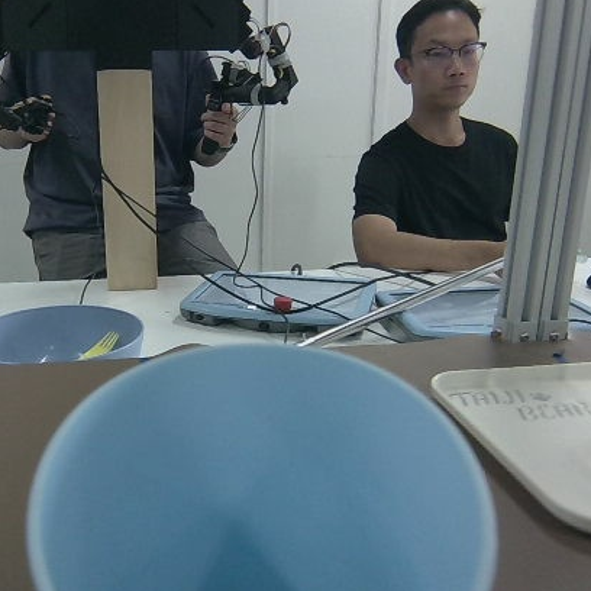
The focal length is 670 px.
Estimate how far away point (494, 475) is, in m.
0.46
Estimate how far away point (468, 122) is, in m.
1.69
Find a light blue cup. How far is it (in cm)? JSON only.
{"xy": [229, 487], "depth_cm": 20.7}
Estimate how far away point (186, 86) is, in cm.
165.3
